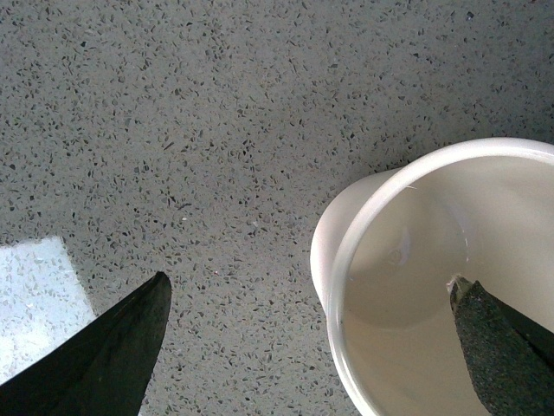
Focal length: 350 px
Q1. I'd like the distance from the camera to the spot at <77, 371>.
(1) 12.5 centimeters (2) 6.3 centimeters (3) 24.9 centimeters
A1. 2

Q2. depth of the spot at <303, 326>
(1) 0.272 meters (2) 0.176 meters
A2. 2

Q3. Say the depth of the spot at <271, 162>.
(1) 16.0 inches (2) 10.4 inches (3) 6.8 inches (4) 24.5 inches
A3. 3

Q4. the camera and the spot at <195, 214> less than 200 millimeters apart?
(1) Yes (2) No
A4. 1

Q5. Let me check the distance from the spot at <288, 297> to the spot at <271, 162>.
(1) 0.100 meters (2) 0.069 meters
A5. 2

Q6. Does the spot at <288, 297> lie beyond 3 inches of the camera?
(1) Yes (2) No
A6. 1

